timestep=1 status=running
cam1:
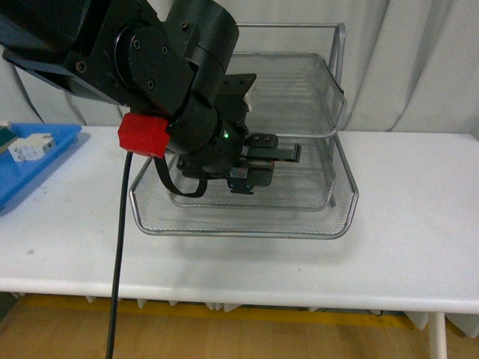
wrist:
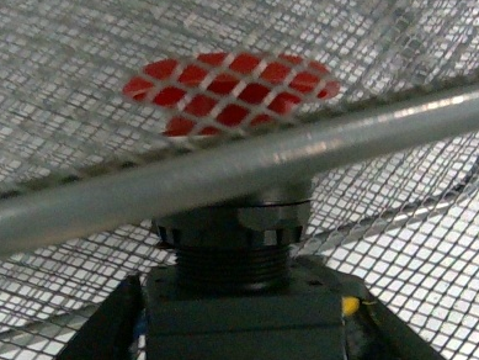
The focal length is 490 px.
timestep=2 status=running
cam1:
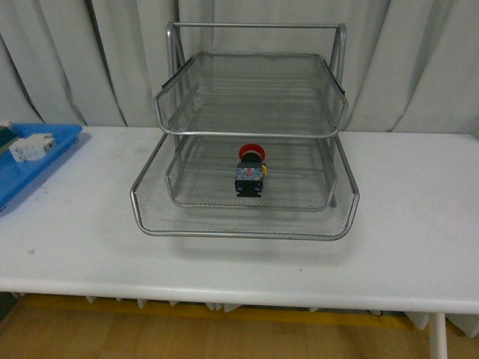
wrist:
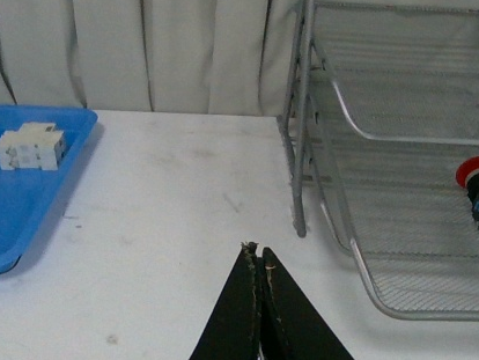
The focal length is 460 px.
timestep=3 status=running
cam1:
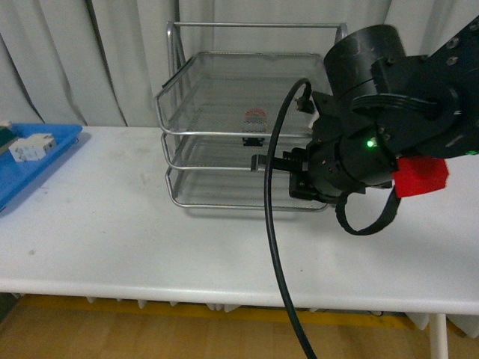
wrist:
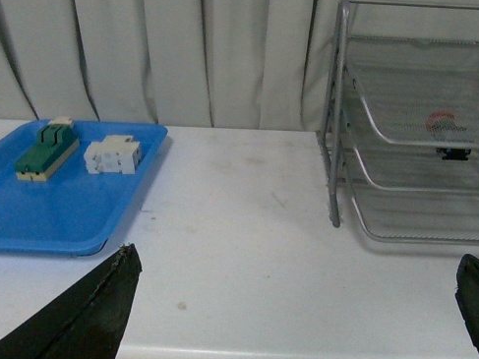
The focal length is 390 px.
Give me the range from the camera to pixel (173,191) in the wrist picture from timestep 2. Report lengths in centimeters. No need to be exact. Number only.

56

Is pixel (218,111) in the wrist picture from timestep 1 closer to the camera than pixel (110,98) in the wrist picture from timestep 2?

Yep

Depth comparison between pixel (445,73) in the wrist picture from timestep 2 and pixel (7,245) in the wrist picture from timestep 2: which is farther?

pixel (445,73) in the wrist picture from timestep 2

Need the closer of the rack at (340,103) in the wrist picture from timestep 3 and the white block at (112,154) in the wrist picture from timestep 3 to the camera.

rack

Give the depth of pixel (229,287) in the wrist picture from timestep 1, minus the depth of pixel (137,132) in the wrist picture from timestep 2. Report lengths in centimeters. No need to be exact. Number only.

-60

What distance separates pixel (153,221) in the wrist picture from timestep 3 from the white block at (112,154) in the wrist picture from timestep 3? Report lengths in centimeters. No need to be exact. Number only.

15

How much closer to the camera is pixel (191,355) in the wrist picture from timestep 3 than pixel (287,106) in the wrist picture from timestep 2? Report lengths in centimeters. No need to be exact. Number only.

31

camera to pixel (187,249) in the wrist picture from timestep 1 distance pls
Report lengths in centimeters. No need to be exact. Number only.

8

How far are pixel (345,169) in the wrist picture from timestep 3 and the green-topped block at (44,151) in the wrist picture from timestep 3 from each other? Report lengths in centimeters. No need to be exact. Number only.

47

